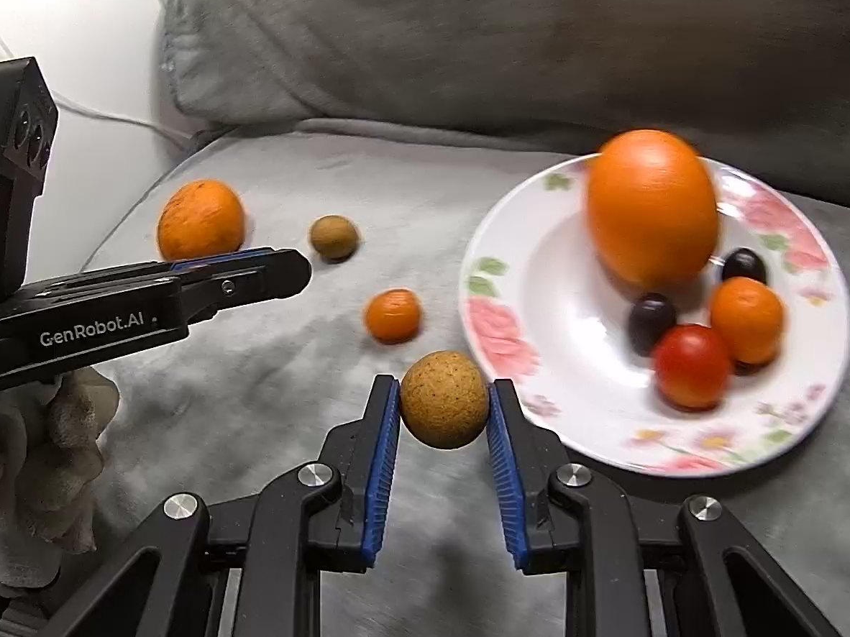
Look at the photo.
In reality, the tan round fruit at [441, 394] is 2.3 cm wide.
Taking depth into account, the red tomato at [692, 361] and the tan round fruit at [441, 394] are 9.8 cm apart.
Between the red tomato and the plate, the one lying at greater depth is the plate.
